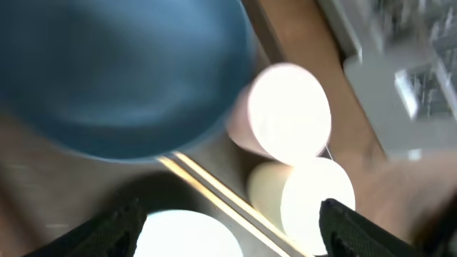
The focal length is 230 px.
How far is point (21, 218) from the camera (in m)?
0.18
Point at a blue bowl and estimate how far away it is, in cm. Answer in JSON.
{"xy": [126, 74], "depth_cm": 22.2}
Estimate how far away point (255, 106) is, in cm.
17.1
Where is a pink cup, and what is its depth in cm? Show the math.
Location: (280, 123)
Endpoints: (269, 157), (301, 67)
Apparent size = sqrt((301 - 269)^2 + (157 - 67)^2) = 96 px
True size ≈ 7.8 cm
Distance = focal length * true size / apparent size = 230 * 7.8 / 96 = 18.7 cm
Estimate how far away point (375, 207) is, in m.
0.34
